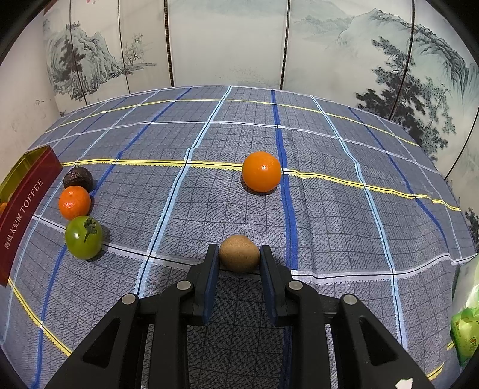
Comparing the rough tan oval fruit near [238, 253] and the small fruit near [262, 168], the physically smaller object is the rough tan oval fruit.
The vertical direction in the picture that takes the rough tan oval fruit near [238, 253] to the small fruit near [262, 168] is up.
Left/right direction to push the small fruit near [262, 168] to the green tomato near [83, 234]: left.
